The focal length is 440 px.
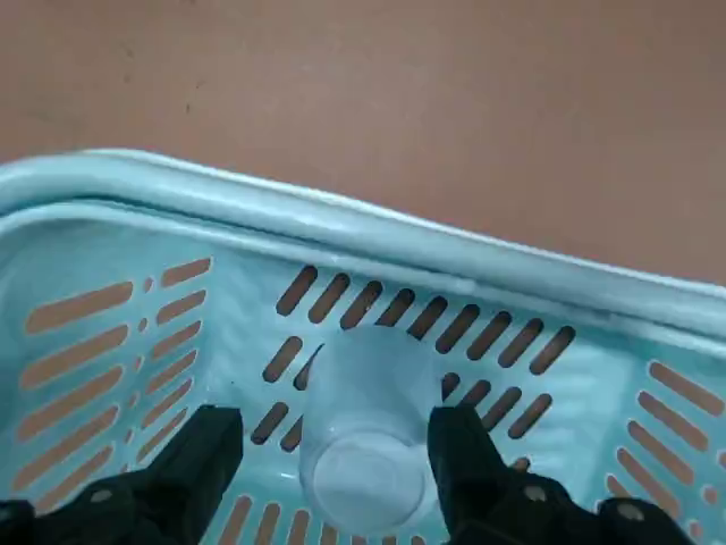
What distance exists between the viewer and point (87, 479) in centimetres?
16.4

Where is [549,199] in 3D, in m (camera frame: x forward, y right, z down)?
(0.231, 0.097, -0.041)

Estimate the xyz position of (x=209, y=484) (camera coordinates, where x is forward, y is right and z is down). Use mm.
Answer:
(106, -38, 50)

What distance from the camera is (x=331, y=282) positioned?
242 millimetres

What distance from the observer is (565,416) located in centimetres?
25.2

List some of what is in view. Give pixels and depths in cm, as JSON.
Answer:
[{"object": "blue basket", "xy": [342, 221], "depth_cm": 8.6}, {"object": "blue IKEA cup", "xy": [369, 421], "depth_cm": 16.2}]

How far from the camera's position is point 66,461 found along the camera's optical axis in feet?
0.486

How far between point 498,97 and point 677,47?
3.53 inches

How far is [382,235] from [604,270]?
4.6 centimetres

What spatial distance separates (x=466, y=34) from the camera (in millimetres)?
218

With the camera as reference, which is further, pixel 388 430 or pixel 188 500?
pixel 388 430

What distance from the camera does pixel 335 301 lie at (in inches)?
9.62

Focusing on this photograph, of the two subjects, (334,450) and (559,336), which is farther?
(559,336)

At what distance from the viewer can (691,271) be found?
23.5 cm

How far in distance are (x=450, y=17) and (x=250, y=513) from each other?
28.1 cm

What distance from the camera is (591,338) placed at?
24.1 cm

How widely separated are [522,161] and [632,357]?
122mm

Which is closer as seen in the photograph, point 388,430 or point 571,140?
point 388,430
